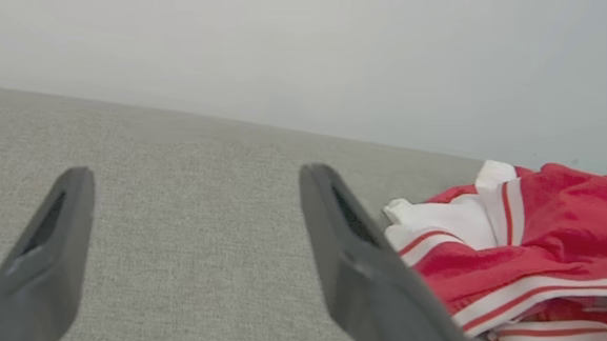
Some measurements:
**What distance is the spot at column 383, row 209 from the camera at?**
The camera sees the spot at column 383, row 209 at a depth of 41.9 cm.

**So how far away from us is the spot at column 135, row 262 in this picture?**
Looking through the camera, the spot at column 135, row 262 is about 31.2 cm away.

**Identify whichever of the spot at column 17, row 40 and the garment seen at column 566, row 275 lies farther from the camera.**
Of the two, the spot at column 17, row 40 and the garment seen at column 566, row 275, the farther is the spot at column 17, row 40.

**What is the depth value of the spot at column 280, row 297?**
From where the picture was taken, the spot at column 280, row 297 is about 32.1 cm away.

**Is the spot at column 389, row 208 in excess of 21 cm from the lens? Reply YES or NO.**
YES

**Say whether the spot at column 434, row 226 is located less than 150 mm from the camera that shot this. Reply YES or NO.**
NO

